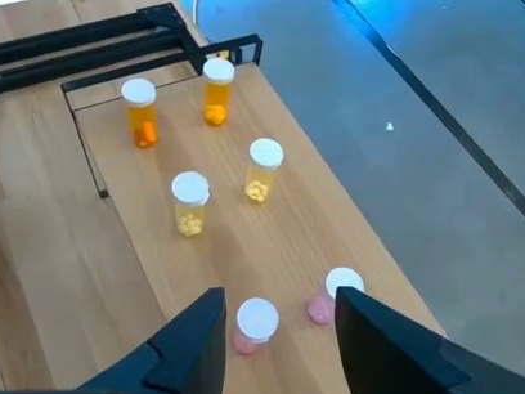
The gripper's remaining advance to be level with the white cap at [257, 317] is 5.1 inches.
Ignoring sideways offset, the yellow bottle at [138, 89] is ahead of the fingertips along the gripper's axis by 10.2 inches.
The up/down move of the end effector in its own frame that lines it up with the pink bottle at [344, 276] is 2.8 inches down.
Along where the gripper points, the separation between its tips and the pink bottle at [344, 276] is 6.2 inches.
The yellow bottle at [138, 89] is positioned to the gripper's left.
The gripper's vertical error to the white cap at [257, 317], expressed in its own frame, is 3.4 inches down.
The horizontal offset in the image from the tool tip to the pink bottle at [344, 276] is 2.1 inches to the right.
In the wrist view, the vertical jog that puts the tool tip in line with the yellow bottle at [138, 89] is 1.8 inches up.
